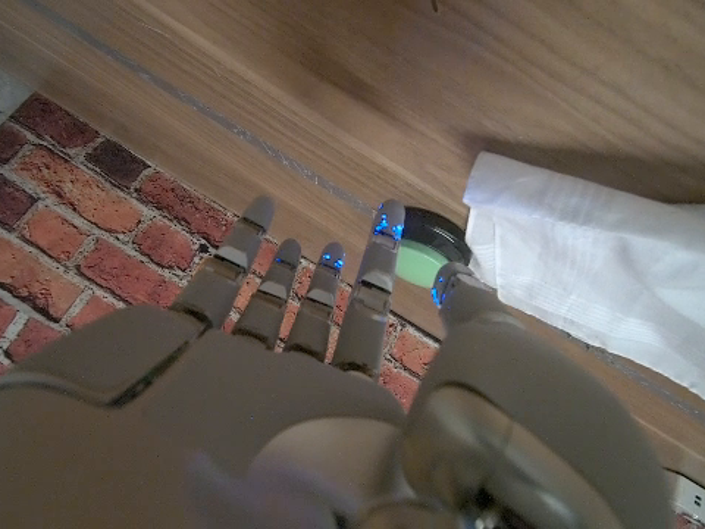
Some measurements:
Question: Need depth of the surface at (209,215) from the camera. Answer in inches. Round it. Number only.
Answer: 21

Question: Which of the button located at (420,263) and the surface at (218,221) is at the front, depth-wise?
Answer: button located at (420,263)

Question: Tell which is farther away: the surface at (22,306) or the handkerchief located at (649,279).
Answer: surface at (22,306)

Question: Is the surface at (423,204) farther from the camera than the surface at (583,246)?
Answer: yes

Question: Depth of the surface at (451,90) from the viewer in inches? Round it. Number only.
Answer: 7

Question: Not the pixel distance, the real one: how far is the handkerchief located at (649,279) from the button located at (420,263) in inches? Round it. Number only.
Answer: 6

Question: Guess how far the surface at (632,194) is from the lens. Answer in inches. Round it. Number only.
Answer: 7

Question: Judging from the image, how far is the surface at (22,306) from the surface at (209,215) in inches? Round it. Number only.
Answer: 11

